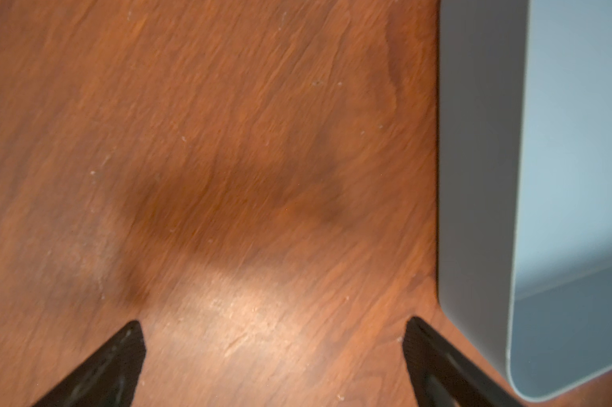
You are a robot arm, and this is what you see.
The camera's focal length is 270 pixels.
(1) Estimate the distance between the fingertips and the storage box @ [583, 137]. Report lengths in cm. Answer in JSON.
Solution: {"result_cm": 19.5}
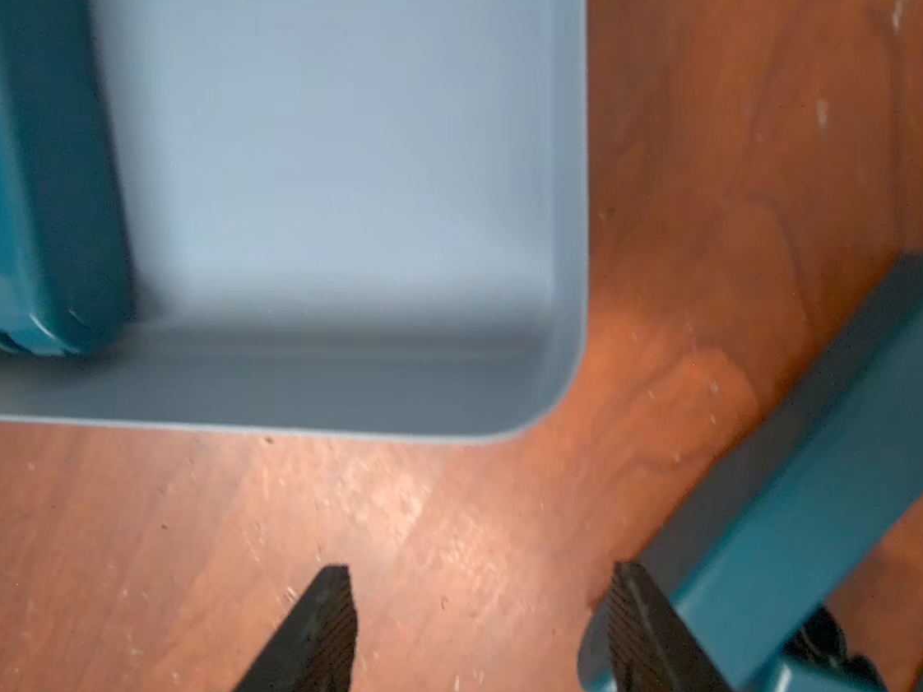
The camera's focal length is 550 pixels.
(2) Estimate the distance between the fingertips and the storage box @ [338, 82]. Report lengths in cm. Answer in JSON.
Solution: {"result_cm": 14.1}
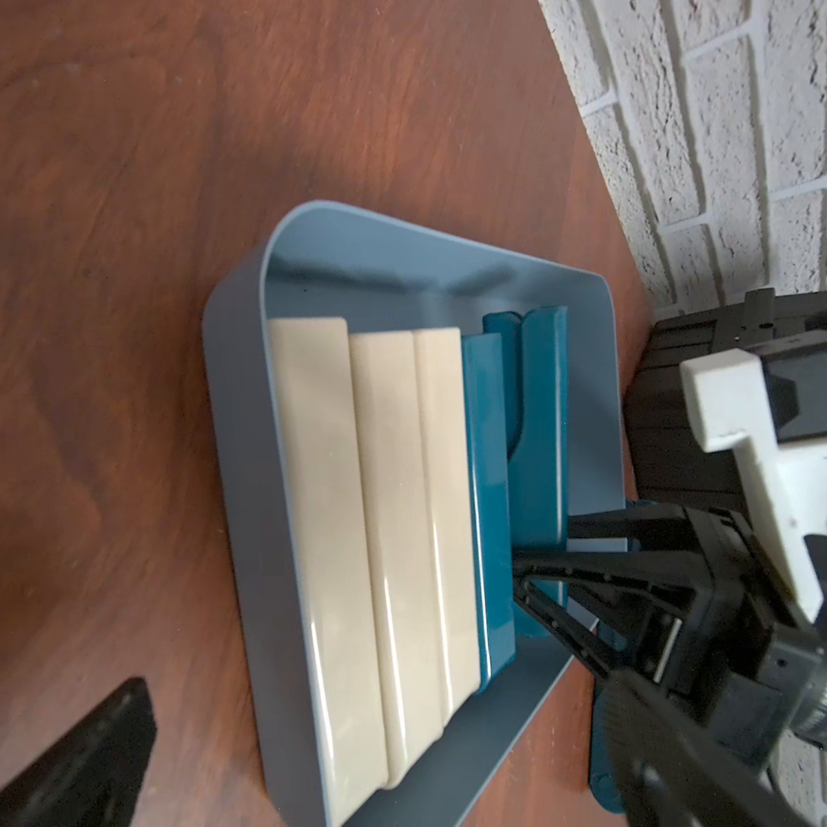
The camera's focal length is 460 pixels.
(3) Estimate the distance between the fingertips and the teal bar @ [542, 430]. Report lengths in cm. Answer in JSON.
Solution: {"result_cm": 16.0}
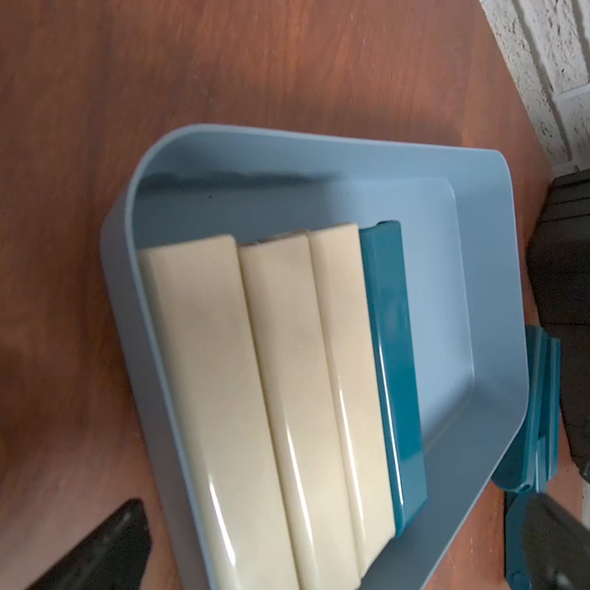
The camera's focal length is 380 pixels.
(4) Estimate the distance between the fingertips and the teal bar. Report lengths in cm. Answer in JSON.
Solution: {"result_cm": 8.1}
